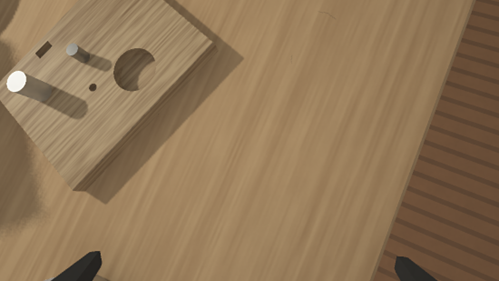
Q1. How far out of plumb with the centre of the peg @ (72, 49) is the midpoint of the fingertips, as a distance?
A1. 0.150 m

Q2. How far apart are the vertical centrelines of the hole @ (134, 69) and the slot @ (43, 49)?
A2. 0.066 m

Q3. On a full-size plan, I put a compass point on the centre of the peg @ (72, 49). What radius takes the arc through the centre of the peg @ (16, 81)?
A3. 0.033 m

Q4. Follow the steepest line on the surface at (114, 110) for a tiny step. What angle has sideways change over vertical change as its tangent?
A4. 90°

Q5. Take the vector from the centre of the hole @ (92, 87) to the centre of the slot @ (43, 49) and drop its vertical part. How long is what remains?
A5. 0.046 m

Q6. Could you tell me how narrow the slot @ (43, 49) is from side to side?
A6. 0.006 m

